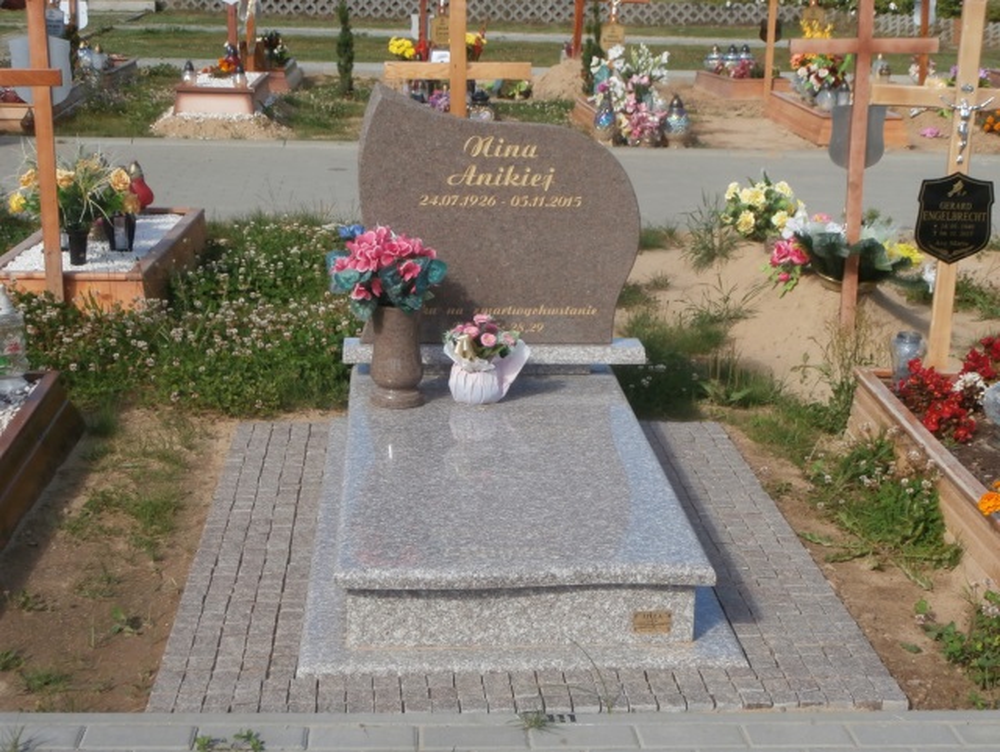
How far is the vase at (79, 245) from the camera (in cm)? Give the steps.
Opposite edges: (77, 224), (81, 265)
Physical span ≈ 16.0 cm
Apparent span = sqrt((81 - 77)^2 + (265 - 224)^2) = 41 px
Focal length ≈ 1650 px
Distance from the camera = focal length * physical span / apparent span = 1650 * 16.0 / 41 = 643.9 cm
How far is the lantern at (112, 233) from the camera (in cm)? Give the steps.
Opposite edges: (118, 214), (117, 251)
Physical span ≈ 15.4 cm
Apparent span = sqrt((118 - 117)^2 + (251 - 214)^2) = 37 px
Distance from the camera = focal length * physical span / apparent span = 1650 * 15.4 / 37 = 686.8 cm
